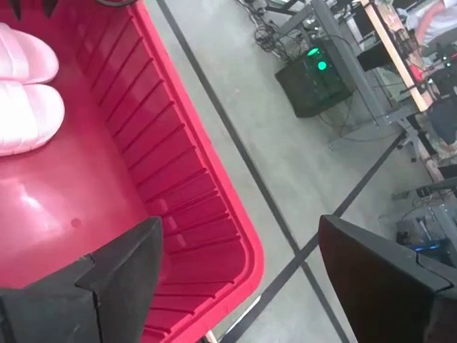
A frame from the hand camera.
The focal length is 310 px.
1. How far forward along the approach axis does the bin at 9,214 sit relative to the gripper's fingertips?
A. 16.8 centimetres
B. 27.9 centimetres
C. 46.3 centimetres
B
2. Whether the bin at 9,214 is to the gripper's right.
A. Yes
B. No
B
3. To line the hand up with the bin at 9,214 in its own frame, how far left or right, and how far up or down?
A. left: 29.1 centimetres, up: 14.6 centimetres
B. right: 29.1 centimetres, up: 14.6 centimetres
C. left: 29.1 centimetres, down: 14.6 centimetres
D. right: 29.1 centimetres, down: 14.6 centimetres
C
